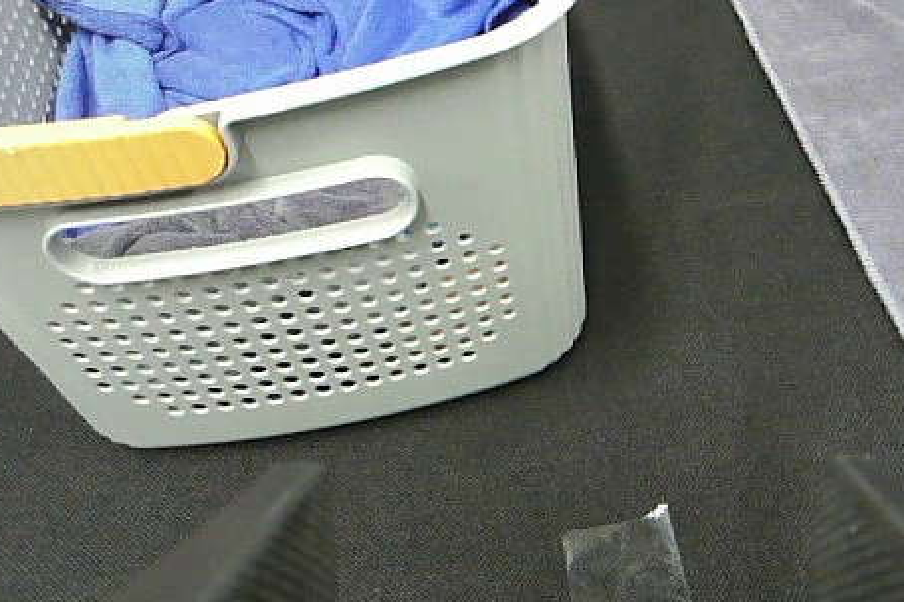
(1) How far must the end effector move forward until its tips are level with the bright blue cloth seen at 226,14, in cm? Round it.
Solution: Around 41 cm.
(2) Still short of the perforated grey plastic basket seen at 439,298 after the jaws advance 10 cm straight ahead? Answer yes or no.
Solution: Yes.
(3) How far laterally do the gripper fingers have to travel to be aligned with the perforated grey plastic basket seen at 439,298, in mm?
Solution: 47 mm to the left.
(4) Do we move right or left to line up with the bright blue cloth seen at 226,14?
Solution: Left.
